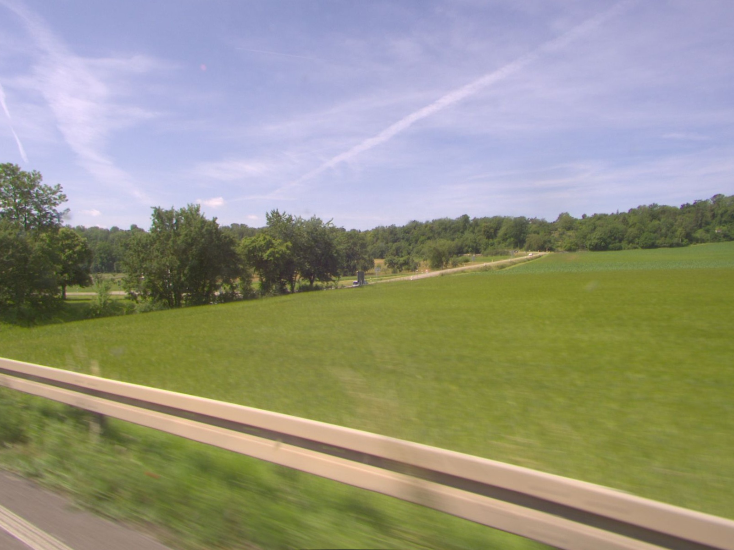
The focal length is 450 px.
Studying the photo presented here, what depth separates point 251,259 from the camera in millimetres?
52924

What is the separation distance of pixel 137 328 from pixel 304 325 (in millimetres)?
9981

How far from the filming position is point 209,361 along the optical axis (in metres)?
14.8

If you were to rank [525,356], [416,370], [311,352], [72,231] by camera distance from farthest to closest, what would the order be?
1. [72,231]
2. [311,352]
3. [525,356]
4. [416,370]

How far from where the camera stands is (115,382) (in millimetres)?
12763

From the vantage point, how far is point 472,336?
712 inches

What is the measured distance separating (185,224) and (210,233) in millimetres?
2551

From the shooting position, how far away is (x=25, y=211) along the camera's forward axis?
5346cm

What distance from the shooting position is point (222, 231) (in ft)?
151

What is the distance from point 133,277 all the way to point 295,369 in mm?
31634

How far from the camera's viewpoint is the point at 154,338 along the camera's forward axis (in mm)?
21066

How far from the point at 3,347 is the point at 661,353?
2631cm

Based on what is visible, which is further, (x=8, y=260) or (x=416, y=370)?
(x=8, y=260)

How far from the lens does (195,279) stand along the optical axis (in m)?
42.9

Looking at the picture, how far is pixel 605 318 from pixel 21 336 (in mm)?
30396

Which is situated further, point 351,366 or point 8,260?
point 8,260

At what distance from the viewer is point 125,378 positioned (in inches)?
518

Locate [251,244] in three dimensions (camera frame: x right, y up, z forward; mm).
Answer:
(-13443, 3381, 51730)

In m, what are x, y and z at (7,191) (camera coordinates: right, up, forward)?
(-44.38, 9.88, 53.60)

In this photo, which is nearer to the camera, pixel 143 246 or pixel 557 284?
pixel 143 246

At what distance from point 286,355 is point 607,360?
9934mm

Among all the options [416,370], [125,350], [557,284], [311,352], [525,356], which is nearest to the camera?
[416,370]

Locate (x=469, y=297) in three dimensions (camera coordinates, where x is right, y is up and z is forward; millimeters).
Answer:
(8679, -1817, 38787)
